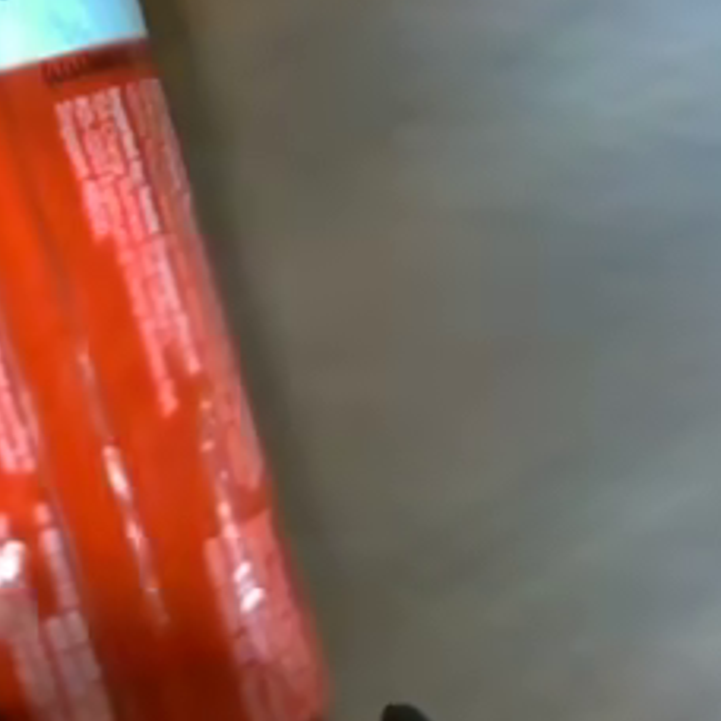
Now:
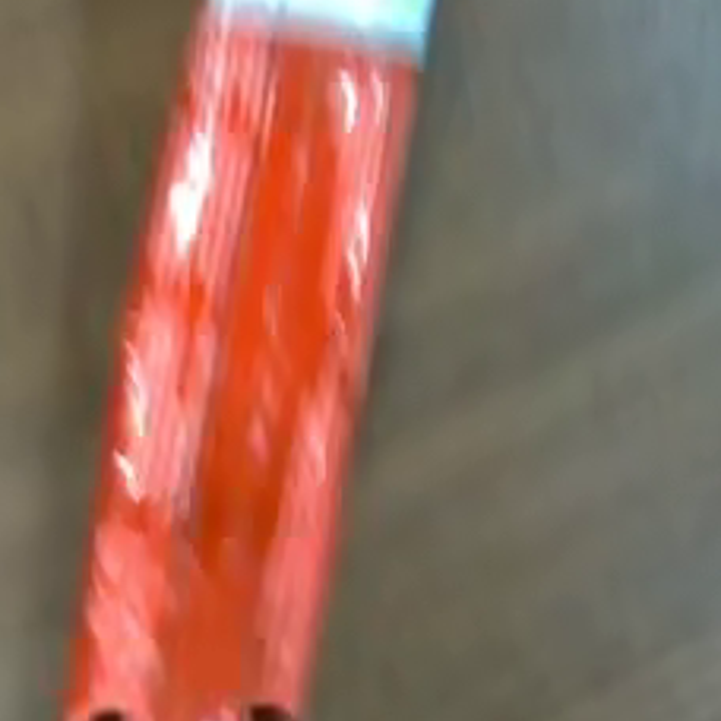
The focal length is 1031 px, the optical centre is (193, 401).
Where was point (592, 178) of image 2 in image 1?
out of view
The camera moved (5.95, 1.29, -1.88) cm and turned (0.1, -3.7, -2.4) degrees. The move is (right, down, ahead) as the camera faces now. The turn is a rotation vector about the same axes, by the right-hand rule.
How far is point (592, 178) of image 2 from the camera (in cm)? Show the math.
Match in image 1: out of view, so can't triangulate
Depth by eye ≈ 13.2 cm
